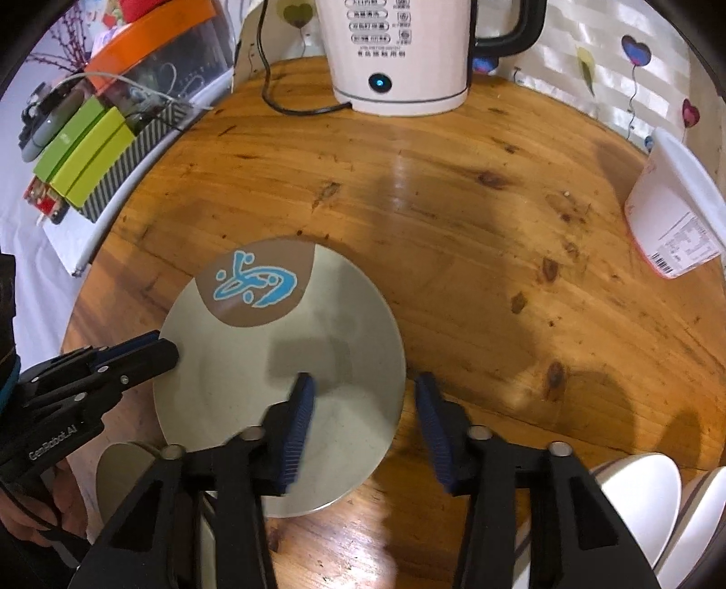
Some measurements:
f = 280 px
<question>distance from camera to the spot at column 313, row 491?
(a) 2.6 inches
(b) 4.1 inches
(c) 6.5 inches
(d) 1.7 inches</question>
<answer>(b)</answer>
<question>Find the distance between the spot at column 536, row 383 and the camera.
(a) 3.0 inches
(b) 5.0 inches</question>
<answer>(b)</answer>
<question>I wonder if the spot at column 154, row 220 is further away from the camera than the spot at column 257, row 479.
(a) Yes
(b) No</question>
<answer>(a)</answer>
